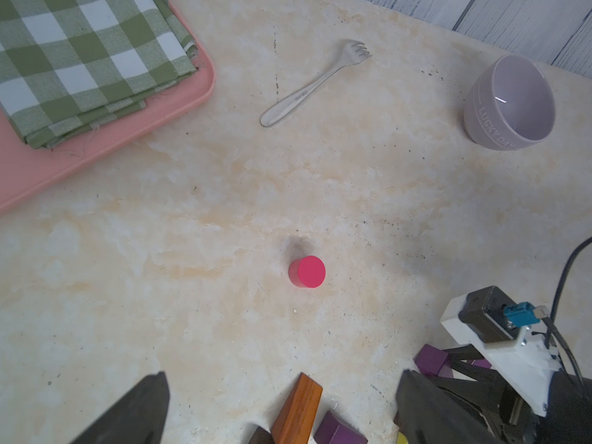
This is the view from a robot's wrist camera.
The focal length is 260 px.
* **depth to point x=406, y=247 (centimeters):** 34
* **line length point x=404, y=335 to point x=92, y=187 (centimeters):** 36
* **distance camera to point x=120, y=153 (centimeters):** 24
* **est. distance point x=120, y=153 to point x=406, y=247 (centimeters):** 34
* **camera-nearest of point x=92, y=187 and point x=561, y=109:** point x=92, y=187
* **point x=404, y=335 distance from viewpoint (centimeters):** 31
* **point x=264, y=229 depth (from camera) (centimeters):** 28
